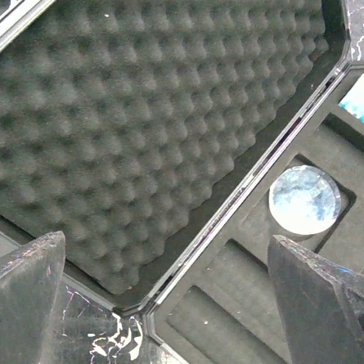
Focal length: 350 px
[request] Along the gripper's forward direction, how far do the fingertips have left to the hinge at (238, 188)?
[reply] Measured along the approach axis, the fingertips are short of the hinge at (238, 188) by 123 mm.
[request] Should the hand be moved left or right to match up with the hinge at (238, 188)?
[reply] Compared with the jaws, the hinge at (238, 188) is off to the right.
